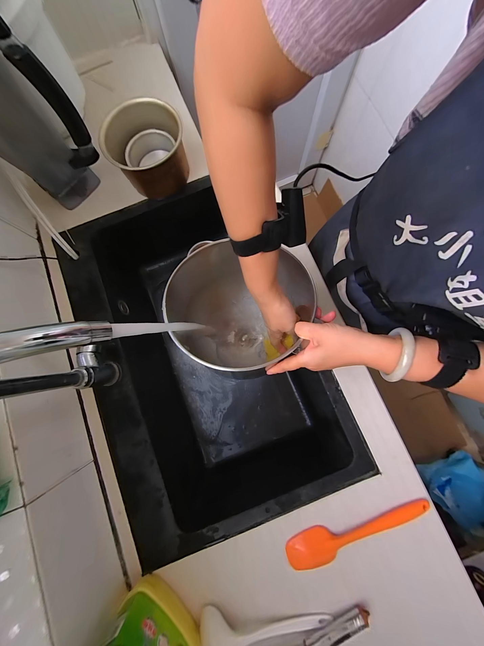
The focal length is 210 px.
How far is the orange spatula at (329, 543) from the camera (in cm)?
37.4
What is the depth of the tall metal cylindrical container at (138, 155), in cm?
46.4
